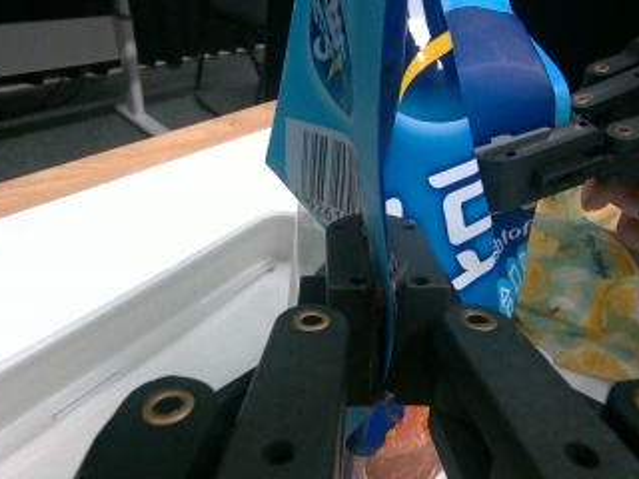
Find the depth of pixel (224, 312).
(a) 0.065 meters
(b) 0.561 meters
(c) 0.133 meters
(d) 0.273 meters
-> (d)
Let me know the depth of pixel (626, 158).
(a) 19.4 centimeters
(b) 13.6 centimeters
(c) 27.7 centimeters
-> (b)
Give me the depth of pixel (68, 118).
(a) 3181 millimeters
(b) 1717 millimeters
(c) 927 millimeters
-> (b)
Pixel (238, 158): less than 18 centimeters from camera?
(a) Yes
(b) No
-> (b)
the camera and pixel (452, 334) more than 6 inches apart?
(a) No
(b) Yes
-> (a)
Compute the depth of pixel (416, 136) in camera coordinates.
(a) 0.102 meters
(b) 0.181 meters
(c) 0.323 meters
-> (a)
